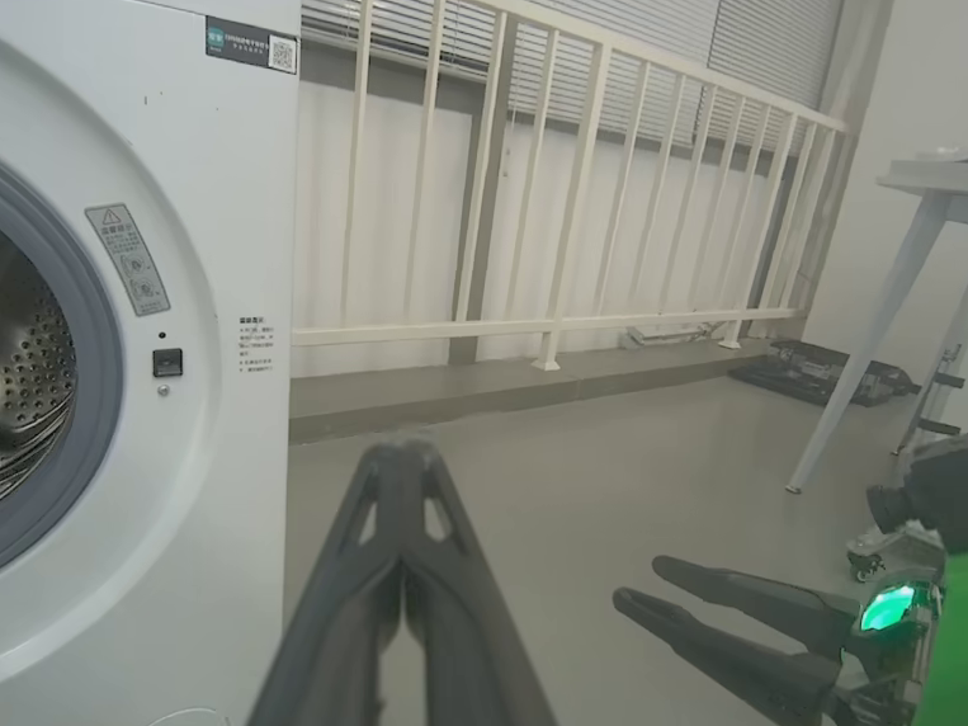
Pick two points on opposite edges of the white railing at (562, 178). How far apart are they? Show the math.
Real span ~ 83.7 cm
Edge pixels: (545, 367), (577, 18)
Apparent span = sqrt((577 - 545)**2 + (367 - 18)**2) = 350 px
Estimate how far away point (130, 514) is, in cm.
48.9
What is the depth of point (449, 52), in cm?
135.6
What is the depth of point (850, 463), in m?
1.448
